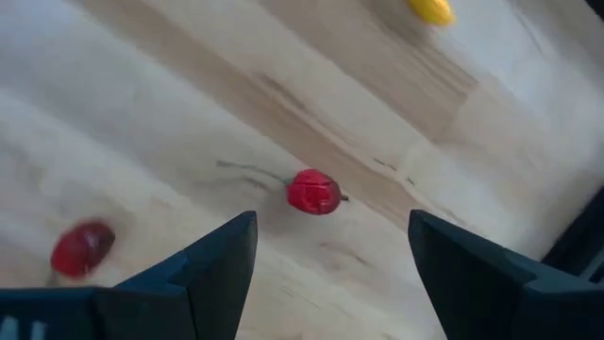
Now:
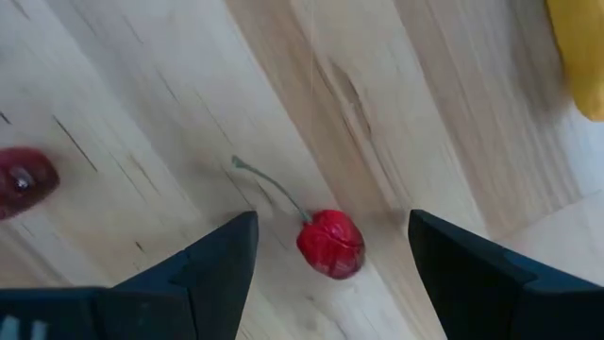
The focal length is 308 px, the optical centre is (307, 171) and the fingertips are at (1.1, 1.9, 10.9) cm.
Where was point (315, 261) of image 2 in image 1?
[304, 206]
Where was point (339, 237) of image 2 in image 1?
[312, 182]
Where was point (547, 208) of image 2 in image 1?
[457, 99]
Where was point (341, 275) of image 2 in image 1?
[327, 209]
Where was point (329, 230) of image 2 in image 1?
[304, 181]
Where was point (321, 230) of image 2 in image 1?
[298, 184]
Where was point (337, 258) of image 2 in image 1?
[318, 197]
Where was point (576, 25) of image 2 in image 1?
out of view
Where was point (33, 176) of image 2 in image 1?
[98, 237]
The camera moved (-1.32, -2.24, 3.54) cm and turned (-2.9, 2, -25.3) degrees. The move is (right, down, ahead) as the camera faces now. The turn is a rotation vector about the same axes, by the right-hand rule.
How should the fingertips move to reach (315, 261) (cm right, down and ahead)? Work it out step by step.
Same point in image 1: (304, 206)
Lens distortion: small
With the camera's turn undone = (304, 206) rotated by (2.9, -2, 25.3) degrees = (282, 184)
Disparity in y = 184 - 261 = -77 px
Pixels from centre = 184 - 171 = 13 px
Depth = (focal length * move down - pixels from centre * move ahead) / disparity = (308 * (-2.24) - 13 * 3.54) / (-77) = (-689.92 - 46.02) / (-77) = -735.94 / (-77) = 9.6 cm
Right of the camera = (x - centre x) * depth / focal length = (315 - 307) * 9.6 / 308 = 0.2 cm
Down from the camera = (y - centre y) * depth / focal length = (261 - 171) * 9.6 / 308 = 2.8 cm
Offset = (right, down, depth) - fingertips = (0.2, 2.8, 9.6) - (1.1, 1.9, 10.9) = (-0.9, 0.9, -1.3) cm
Between the fingers? yes
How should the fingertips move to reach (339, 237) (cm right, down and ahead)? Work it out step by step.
Same point in image 1: (312, 182)
Lens distortion: small
With the camera's turn undone = (312, 182) rotated by (2.9, -2, 25.3) degrees = (300, 166)
Disparity in y = 166 - 237 = -71 px
Pixels from centre = 166 - 171 = -5 px
Depth = (focal length * move down - pixels from centre * move ahead) / disparity = (308 * (-2.24) - (-5) * 3.54) / (-71) = (-689.92 - (-17.7)) / (-71) = -672.22 / (-71) = 9.5 cm
Right of the camera = (x - centre x) * depth / focal length = (339 - 307) * 9.5 / 308 = 1.0 cm
Down from the camera = (y - centre y) * depth / focal length = (237 - 171) * 9.5 / 308 = 2.0 cm
Offset = (right, down, depth) - fingertips = (1.0, 2.0, 9.5) - (1.1, 1.9, 10.9) = (-0.1, 0.1, -1.4) cm
Between the fingers? yes
